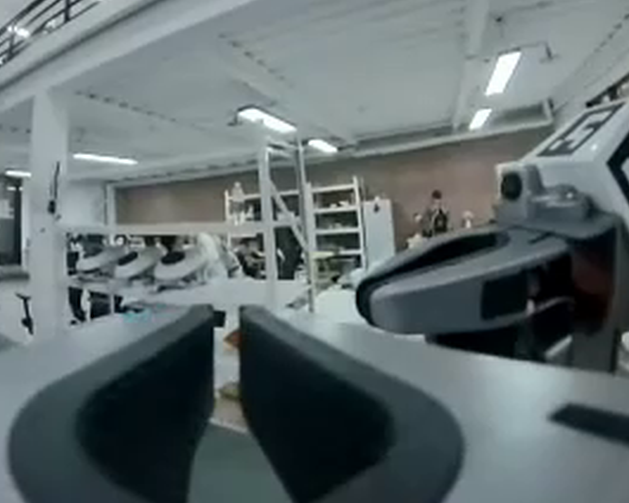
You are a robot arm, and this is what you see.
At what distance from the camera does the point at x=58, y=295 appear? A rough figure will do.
~8 ft.
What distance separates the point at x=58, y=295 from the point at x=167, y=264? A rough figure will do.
~4 ft.
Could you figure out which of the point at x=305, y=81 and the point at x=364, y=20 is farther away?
The point at x=305, y=81.
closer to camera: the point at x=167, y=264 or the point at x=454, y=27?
The point at x=167, y=264.
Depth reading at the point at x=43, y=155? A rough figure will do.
~8 ft.
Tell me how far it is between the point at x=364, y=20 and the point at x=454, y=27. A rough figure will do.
~3 ft.
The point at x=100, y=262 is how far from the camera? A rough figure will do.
~8 ft.
